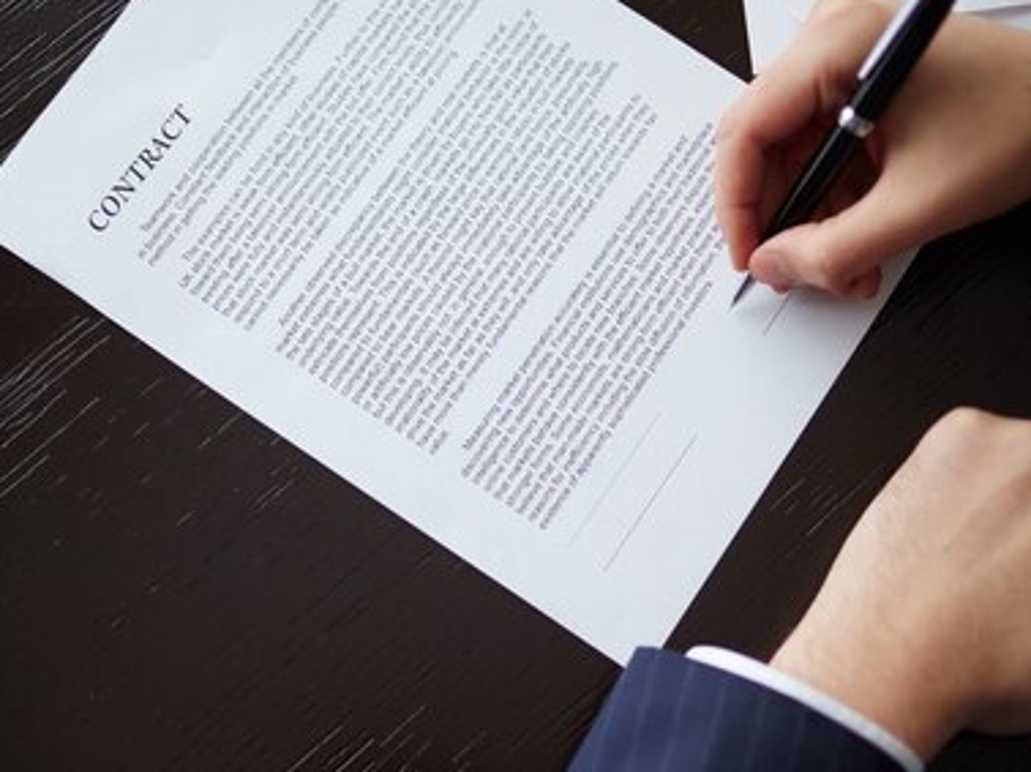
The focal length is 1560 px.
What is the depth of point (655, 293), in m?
0.580
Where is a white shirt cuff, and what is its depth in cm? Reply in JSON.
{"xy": [811, 702], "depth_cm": 52.0}
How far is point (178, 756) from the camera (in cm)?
56.5
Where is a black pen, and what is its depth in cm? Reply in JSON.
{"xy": [868, 96], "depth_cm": 53.8}
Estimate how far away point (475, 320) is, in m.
0.581
